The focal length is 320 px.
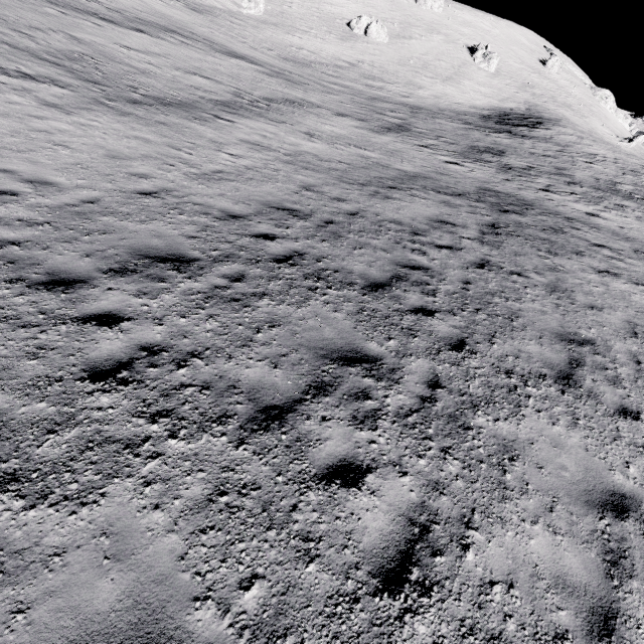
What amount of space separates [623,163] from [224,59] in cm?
3880

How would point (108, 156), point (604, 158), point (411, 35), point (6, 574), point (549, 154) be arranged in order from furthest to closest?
point (411, 35) → point (604, 158) → point (549, 154) → point (108, 156) → point (6, 574)

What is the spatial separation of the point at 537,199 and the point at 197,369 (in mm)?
19144

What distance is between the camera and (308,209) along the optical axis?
9.69 metres

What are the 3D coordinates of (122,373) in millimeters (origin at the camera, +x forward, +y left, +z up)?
(4219, 2617, -679)

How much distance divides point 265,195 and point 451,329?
6.69m

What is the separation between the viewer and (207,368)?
457cm

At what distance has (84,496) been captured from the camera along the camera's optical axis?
3133 mm

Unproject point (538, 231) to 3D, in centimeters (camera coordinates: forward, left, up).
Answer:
(1287, -867, 360)

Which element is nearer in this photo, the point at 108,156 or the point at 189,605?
the point at 189,605

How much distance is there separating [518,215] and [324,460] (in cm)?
1452

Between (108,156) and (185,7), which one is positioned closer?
(108,156)

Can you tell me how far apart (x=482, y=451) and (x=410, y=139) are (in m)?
22.9

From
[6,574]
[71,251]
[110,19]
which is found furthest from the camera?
[110,19]

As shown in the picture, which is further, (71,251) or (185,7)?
(185,7)

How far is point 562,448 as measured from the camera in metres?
4.95

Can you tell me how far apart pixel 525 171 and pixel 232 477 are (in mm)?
26177

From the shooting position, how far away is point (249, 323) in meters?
5.45

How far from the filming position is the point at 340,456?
4031 millimetres

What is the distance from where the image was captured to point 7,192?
670 cm

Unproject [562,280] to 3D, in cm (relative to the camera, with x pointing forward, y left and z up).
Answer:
(991, -742, 129)

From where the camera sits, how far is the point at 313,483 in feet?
12.2

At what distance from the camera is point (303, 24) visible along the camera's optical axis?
54.7 meters
